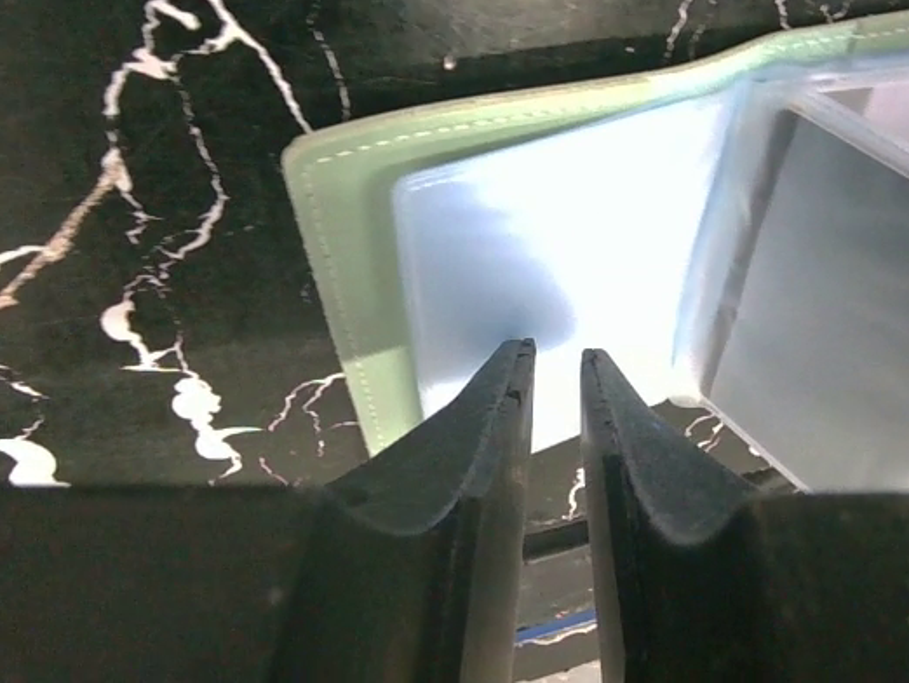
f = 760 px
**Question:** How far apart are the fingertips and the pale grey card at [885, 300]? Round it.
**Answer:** Roughly 6 centimeters

